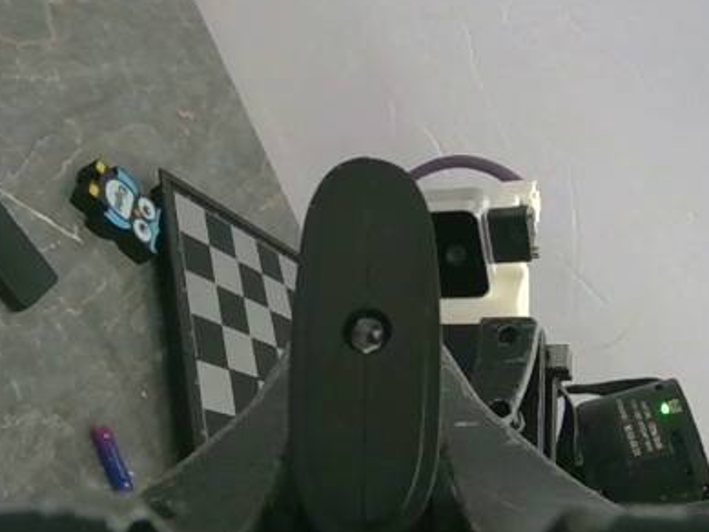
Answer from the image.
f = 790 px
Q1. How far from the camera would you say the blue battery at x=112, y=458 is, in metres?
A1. 0.465 m

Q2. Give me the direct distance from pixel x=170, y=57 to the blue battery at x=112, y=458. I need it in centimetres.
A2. 42.9 cm

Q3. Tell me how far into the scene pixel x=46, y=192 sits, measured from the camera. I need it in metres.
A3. 0.521 m

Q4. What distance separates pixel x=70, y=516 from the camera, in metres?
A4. 0.037 m

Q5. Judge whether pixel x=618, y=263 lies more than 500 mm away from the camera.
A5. yes

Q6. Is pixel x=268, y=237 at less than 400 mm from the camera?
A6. no

